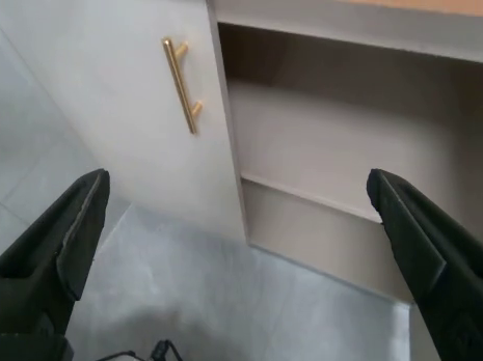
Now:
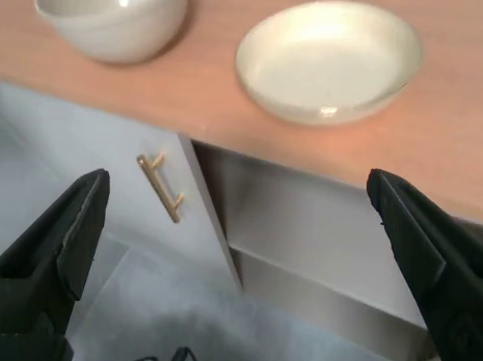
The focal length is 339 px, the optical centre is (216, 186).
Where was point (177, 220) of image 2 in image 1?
[194, 131]
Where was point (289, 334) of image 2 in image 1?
[294, 283]
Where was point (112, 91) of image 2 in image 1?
out of view
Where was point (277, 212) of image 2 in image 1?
[290, 141]
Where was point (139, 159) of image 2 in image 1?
[165, 40]
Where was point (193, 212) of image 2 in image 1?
[209, 127]
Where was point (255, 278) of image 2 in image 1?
[260, 226]
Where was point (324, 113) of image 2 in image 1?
out of view
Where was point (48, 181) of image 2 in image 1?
[50, 118]
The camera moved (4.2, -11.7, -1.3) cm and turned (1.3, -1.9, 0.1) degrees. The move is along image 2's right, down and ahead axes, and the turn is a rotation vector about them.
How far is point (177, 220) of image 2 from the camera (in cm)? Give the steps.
Same point in image 1: (194, 131)
Lens distortion: small
Without the rotation = (194, 131) rotated by (-1.3, 1.9, -0.1) degrees = (205, 139)
Disparity in y = 139 − 220 = -81 px
Pixels from centre = 139 − 186 = -47 px
Depth = (focal length × move down − pixels from centre × move ahead) / disparity = (339 × (-11.7) − (-47) × (-1.3)) / (-81) = (-3966.3 − 61.1) / (-81) = -4027.4 / (-81) = 49.7 cm
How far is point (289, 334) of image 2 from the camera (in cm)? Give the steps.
Same point in image 1: (294, 283)
Lens distortion: small
Without the rotation = (294, 283) rotated by (-1.3, 1.9, -0.1) degrees = (307, 292)
Disparity in y = 292 − 334 = -42 px
Pixels from centre = 292 − 186 = 106 px
Depth = (focal length × move down − pixels from centre × move ahead) / disparity = (339 × (-11.7) − 106 × (-1.3)) / (-42) = (-3966.3 − (-137.8)) / (-42) = -3828.5 / (-42) = 91.2 cm
